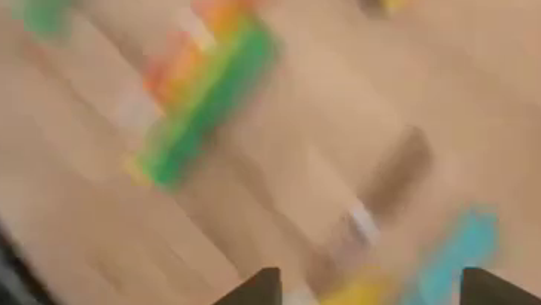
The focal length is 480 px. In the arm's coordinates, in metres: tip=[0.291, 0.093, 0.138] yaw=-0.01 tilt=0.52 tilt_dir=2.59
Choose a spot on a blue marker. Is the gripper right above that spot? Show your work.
Blue marker: pixel (422, 301)
Going straight down, the gripper lands at: (481, 216)
Offset right in the image ≈ -0.030 m
Offset up in the image ≈ -0.047 m
Image right, in the arm's axes = (cos(yaw), sin(yaw)) = (cos(-0.01), sin(-0.01)) = (1.000, -0.010)
Image up, in the arm's axes = (-sin(yaw), cos(yaw)) = (0.010, 1.000)
Move = offset right · image right + offset up · image up = -0.030 · (1.000, -0.010) + (-0.047) · (0.010, 1.000) = (-0.030, -0.047) m
Target = tip + move = (0.291, 0.093) + (-0.030, -0.047) = (0.261, 0.046) m
Length of the move = √((-0.030)² + (-0.047)²) = 0.056 m
Lined up (within 0.02 m)? 0.056 ≥ 0.02, so no
